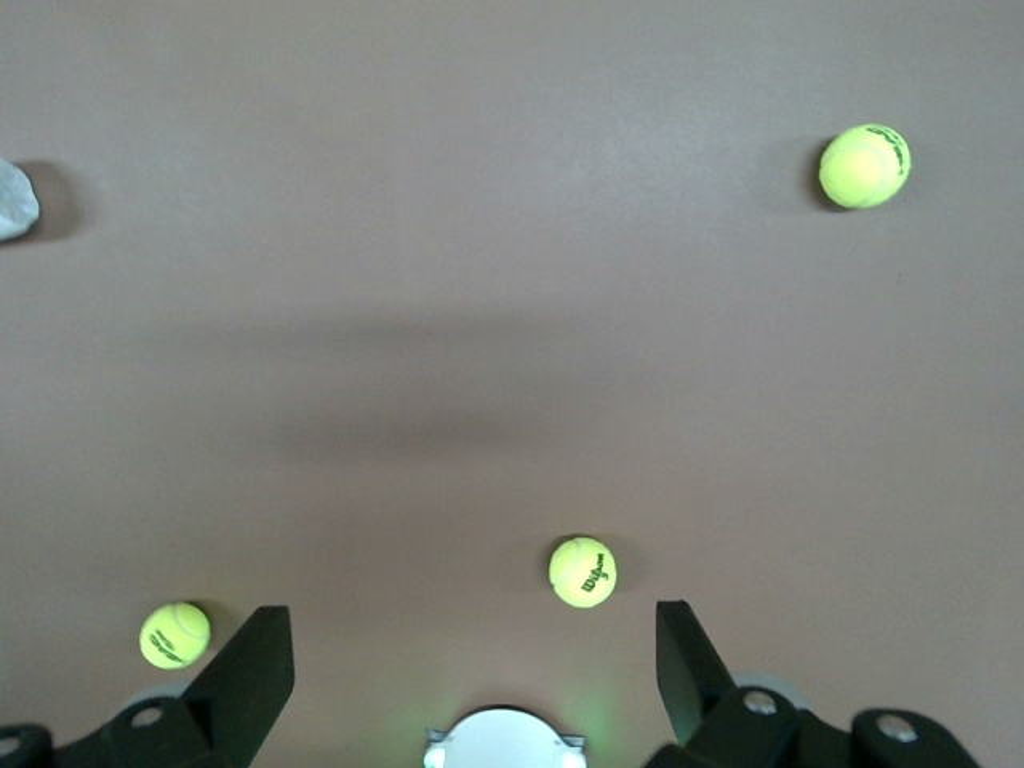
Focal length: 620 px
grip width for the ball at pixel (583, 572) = 6.9 cm
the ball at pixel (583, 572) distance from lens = 60.3 cm
